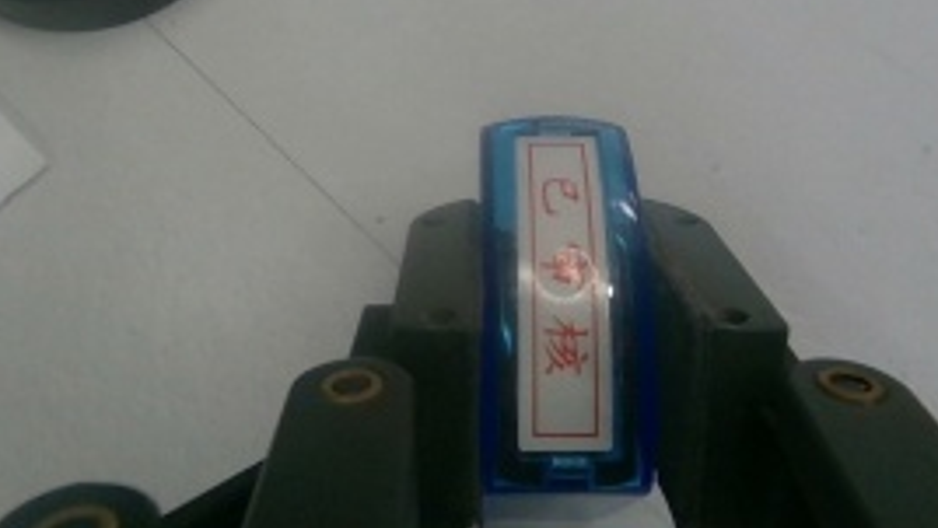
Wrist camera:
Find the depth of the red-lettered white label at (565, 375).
8.5 cm.
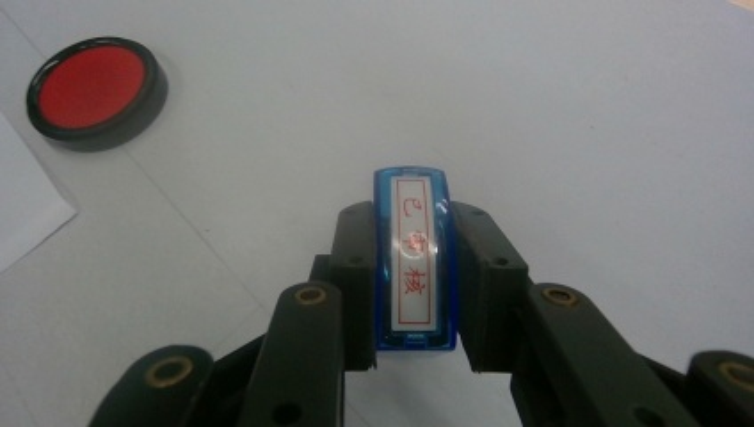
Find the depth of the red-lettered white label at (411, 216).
8.3 cm.
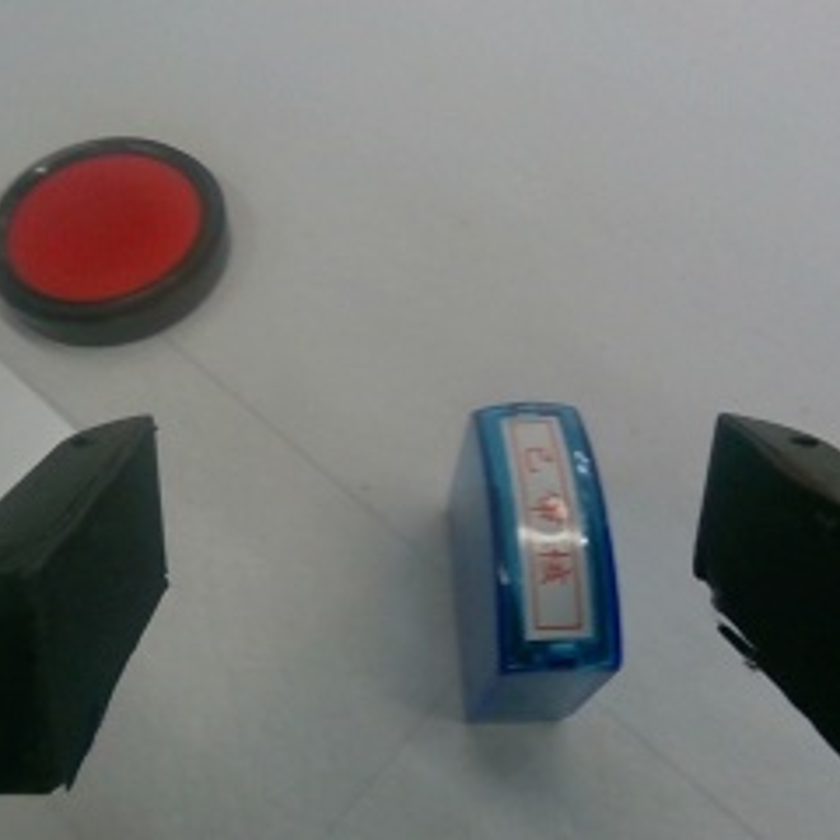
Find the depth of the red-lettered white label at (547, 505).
12.2 cm.
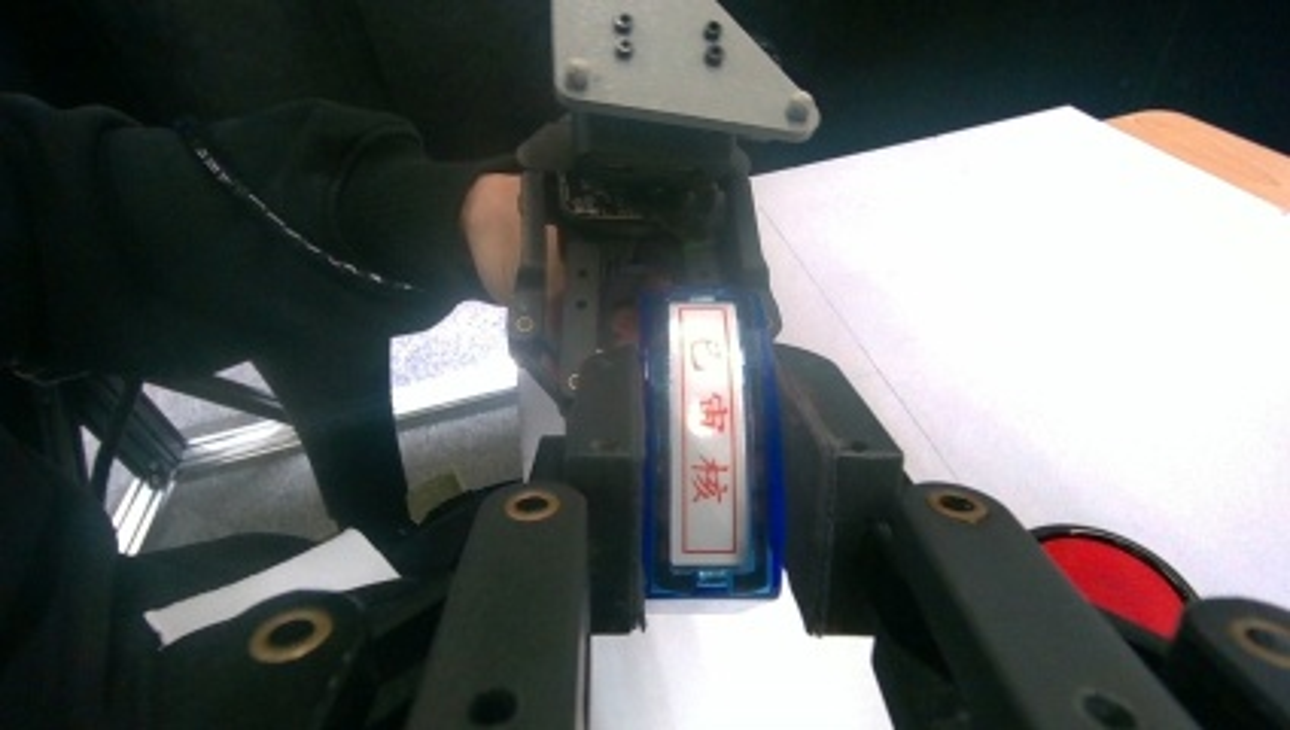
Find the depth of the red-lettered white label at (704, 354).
8.8 cm.
